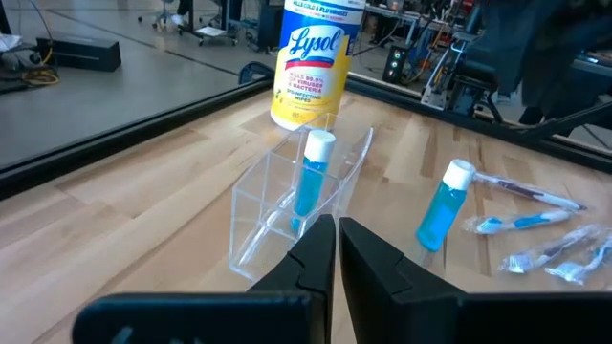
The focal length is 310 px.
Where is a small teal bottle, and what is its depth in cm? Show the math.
Position in the image: (451, 192)
Edges: (424, 247), (467, 161)
Size in the image = sqrt((467 - 424)**2 + (247 - 161)**2) = 96 px
Physical size ~ 9.3 cm
Depth = focal length * physical size / size in the image = 310 * 9.3 / 96 = 30.0 cm
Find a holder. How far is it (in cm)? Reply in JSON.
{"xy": [264, 237], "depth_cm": 27.6}
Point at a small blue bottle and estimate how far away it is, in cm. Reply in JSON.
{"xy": [321, 139], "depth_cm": 24.6}
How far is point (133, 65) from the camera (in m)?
3.00
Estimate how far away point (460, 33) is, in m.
0.58
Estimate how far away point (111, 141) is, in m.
0.33
